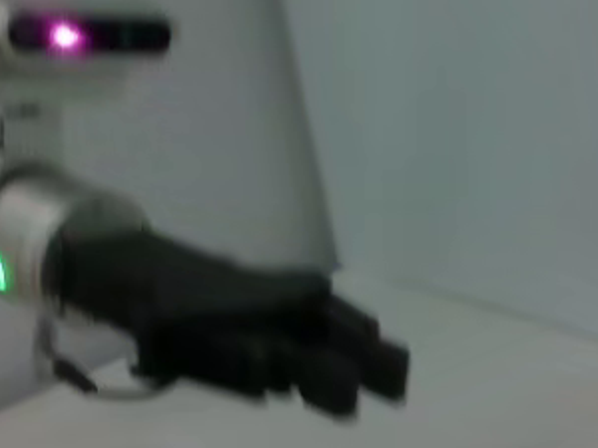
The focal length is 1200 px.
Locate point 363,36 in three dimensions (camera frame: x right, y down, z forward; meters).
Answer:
(0.051, -0.149, 0.949)

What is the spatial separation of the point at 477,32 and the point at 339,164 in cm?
23.6

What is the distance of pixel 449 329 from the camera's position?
0.90 metres

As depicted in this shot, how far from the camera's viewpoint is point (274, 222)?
3.557ft

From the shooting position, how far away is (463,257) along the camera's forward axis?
0.94 meters

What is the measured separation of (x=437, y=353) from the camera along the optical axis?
34.13 inches

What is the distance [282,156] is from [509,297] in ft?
0.88

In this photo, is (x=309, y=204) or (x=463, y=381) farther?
(x=309, y=204)

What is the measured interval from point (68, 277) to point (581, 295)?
1.467 ft

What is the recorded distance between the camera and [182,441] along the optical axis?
2.653 feet

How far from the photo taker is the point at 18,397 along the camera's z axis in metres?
0.98

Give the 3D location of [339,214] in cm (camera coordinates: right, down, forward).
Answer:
(3.6, -0.9, 106.6)

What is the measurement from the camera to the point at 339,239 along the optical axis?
1.08 m

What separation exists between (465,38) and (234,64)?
25.2 centimetres

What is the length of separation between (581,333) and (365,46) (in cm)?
28.0

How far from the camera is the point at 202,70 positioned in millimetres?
1020

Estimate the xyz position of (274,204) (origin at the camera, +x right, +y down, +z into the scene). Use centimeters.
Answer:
(-2.2, -1.8, 108.1)

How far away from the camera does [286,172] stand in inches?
42.55

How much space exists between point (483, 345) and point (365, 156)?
0.697 ft
